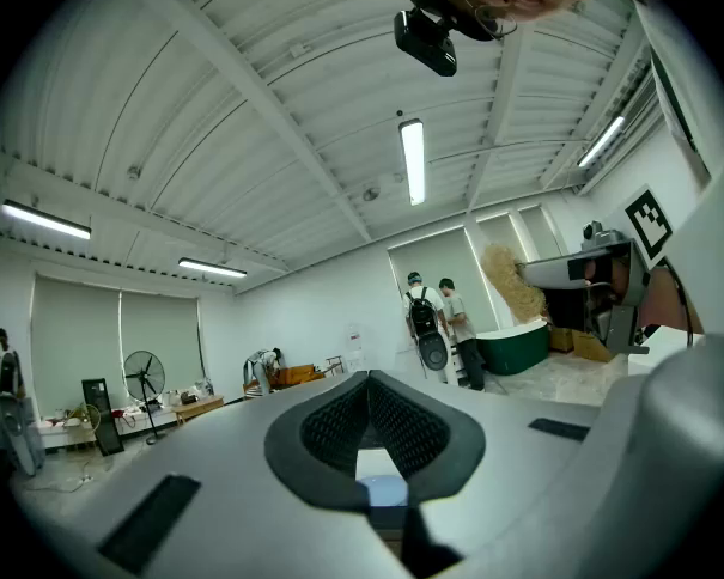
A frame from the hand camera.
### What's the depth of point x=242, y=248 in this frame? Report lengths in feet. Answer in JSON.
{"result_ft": 8.4}

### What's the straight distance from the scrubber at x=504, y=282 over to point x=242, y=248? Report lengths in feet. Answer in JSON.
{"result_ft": 10.6}

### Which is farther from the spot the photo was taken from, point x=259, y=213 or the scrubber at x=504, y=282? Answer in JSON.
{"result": "point x=259, y=213"}

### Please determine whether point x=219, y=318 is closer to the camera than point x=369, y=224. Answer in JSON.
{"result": false}

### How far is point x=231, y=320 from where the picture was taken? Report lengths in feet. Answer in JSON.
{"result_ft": 12.5}

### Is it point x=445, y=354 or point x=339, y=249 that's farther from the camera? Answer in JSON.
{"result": "point x=339, y=249"}

